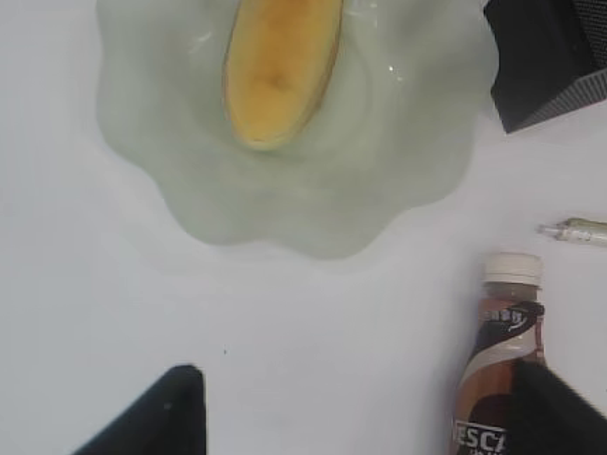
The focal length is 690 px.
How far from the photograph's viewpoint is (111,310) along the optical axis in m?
0.410

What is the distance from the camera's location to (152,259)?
16.29 inches

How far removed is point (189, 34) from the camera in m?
0.415

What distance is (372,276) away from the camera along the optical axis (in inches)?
16.42

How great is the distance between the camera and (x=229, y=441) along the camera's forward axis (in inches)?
15.86

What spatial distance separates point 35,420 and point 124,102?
186mm

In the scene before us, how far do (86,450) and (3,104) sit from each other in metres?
0.376

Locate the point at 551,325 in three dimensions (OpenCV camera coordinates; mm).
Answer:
(153, 60, 417)

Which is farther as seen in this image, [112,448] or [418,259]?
[418,259]

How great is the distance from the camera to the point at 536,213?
42.5 centimetres

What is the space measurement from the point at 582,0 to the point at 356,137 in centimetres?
15.9

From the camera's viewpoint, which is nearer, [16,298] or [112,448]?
[112,448]

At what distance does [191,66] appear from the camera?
0.419 metres

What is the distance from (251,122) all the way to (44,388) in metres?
0.194

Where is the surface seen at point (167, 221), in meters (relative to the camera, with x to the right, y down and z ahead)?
(-0.081, -0.003, 0.417)

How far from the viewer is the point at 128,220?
41.6 centimetres

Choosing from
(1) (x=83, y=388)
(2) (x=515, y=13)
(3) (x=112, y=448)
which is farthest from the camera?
(1) (x=83, y=388)

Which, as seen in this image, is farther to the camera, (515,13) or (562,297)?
(562,297)

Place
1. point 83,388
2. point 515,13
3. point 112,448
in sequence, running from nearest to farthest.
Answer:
point 112,448, point 515,13, point 83,388

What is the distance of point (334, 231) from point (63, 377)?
177mm

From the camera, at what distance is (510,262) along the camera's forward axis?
38.0 centimetres

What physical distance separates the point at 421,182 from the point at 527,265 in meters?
0.075

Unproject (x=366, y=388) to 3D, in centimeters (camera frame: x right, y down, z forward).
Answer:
(3.8, 9.6, 40.9)
